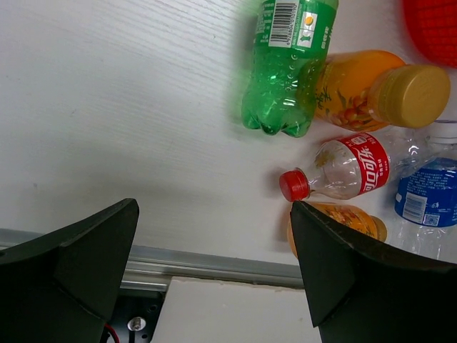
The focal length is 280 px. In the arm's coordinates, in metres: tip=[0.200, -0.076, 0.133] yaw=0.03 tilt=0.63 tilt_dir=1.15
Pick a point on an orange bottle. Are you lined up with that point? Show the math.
Orange bottle: at (368, 91)
Where the gripper would land if it went straight down: (177, 151)
Offset right in the image ≈ 0.124 m
Offset up in the image ≈ 0.056 m
Image right, in the arm's axes = (cos(yaw), sin(yaw)) = (cos(0.03), sin(0.03)) = (1.000, 0.030)
Image up, in the arm's axes = (-sin(yaw), cos(yaw)) = (-0.030, 1.000)
Move = offset right × image right + offset up × image up = 0.124 × (1.000, 0.030) + 0.056 × (-0.030, 1.000) = (0.122, 0.060) m
Target = tip + move = (0.200, -0.076) + (0.122, 0.060) = (0.322, -0.016) m
Distance to move = √(0.122² + 0.060²) = 0.136 m
Lined up (within 0.02 m)? 0.136 ≥ 0.02, so no
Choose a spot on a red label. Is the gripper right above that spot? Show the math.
Red label: at (368, 151)
Where the gripper would land if it went straight down: (177, 151)
Offset right in the image ≈ 0.166 m
Offset up in the image ≈ 0.001 m
Image right, in the arm's axes = (cos(yaw), sin(yaw)) = (cos(0.03), sin(0.03)) = (1.000, 0.030)
Image up, in the arm's axes = (-sin(yaw), cos(yaw)) = (-0.030, 1.000)
Move = offset right × image right + offset up × image up = 0.166 × (1.000, 0.030) + 0.001 × (-0.030, 1.000) = (0.166, 0.006) m
Target = tip + move = (0.200, -0.076) + (0.166, 0.006) = (0.366, -0.070) m
Distance to move = √(0.166² + 0.006²) = 0.166 m
Lined up (within 0.02 m)? 0.166 ≥ 0.02, so no
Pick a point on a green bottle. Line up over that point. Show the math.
Green bottle: at (294, 28)
Where the gripper would land if it went straight down: (177, 151)
Offset right in the image ≈ 0.077 m
Offset up in the image ≈ 0.099 m
Image right, in the arm's axes = (cos(yaw), sin(yaw)) = (cos(0.03), sin(0.03)) = (1.000, 0.030)
Image up, in the arm's axes = (-sin(yaw), cos(yaw)) = (-0.030, 1.000)
Move = offset right × image right + offset up × image up = 0.077 × (1.000, 0.030) + 0.099 × (-0.030, 1.000) = (0.074, 0.101) m
Target = tip + move = (0.200, -0.076) + (0.074, 0.101) = (0.274, 0.025) m
Distance to move = √(0.074² + 0.101²) = 0.125 m
Lined up already (within 0.02 m)? 0.125 ≥ 0.02, so no
